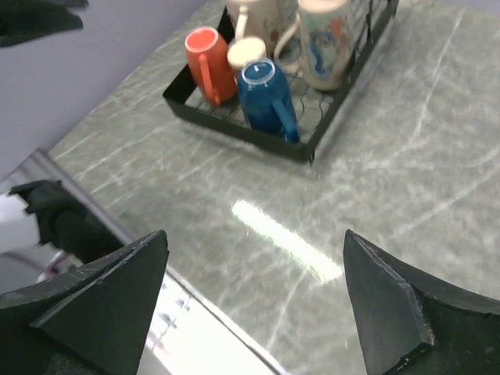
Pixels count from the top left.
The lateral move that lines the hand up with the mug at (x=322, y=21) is 8.2 centimetres right.
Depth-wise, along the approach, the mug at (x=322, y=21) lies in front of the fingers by 40.4 centimetres.
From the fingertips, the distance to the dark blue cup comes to 34.6 centimetres.
